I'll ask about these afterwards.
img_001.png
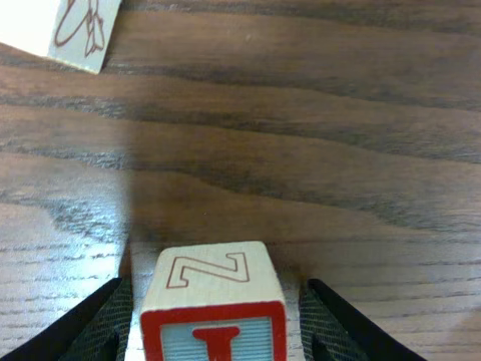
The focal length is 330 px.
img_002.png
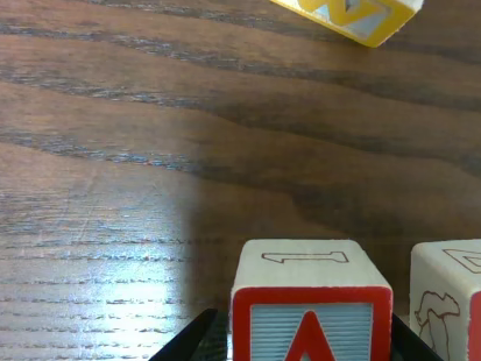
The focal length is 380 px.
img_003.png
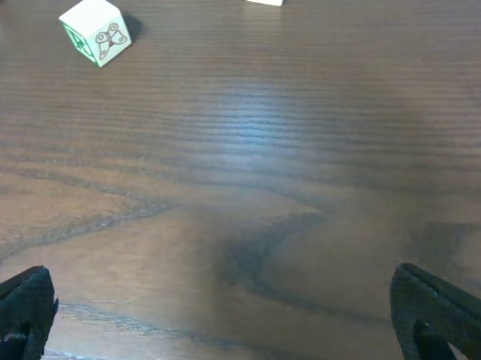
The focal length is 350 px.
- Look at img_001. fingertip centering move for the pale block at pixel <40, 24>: Left 0.028 metres; up 0.072 metres.
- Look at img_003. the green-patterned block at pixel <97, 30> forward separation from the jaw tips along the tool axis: 0.164 metres.
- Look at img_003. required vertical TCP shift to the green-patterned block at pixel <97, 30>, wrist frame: Up 0.058 metres.
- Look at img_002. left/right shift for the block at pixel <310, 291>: Right 0.004 metres.
